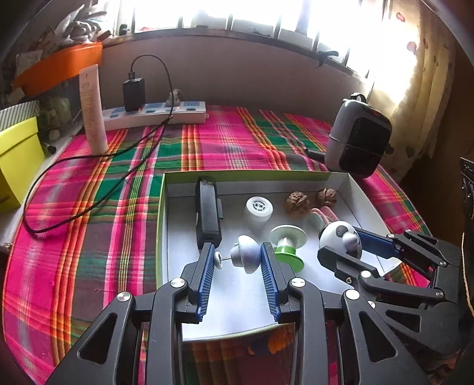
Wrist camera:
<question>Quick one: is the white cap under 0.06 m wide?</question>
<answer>Yes</answer>
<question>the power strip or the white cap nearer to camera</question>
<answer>The white cap</answer>
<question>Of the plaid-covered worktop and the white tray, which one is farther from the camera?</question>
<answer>The white tray</answer>
